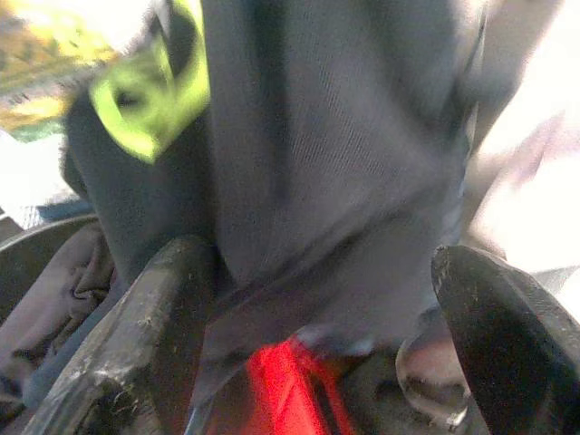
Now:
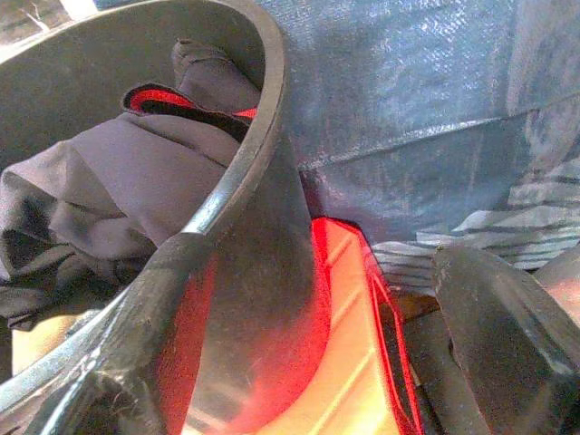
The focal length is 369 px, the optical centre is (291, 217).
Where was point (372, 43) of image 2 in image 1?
hidden
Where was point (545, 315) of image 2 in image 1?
on the gripper
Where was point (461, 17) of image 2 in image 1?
hidden
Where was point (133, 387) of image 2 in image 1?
on the gripper
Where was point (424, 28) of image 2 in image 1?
hidden
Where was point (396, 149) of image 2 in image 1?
hidden
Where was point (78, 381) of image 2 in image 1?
on the gripper
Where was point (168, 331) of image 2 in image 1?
on the gripper
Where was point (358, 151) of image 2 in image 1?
hidden
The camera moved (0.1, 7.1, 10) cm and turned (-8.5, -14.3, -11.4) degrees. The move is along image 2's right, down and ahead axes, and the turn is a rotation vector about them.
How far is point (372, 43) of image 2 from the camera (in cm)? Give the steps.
Same point in image 1: hidden, so can't triangulate
Depth ≈ 26.9 cm
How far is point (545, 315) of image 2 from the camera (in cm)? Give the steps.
Same point in image 1: it moves with the camera, so can't triangulate
Depth ≈ 6.4 cm
